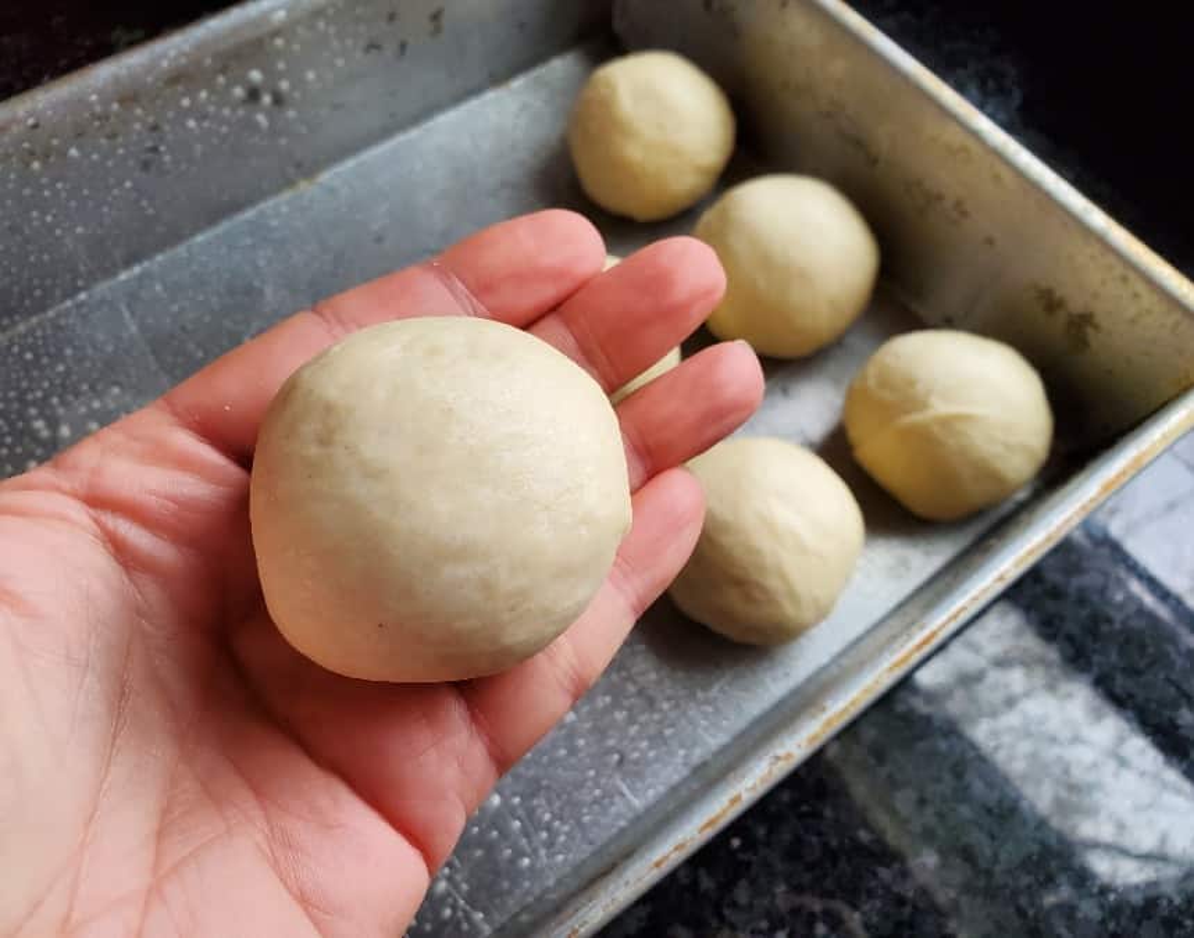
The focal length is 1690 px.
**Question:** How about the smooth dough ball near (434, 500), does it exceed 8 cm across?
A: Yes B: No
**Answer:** B

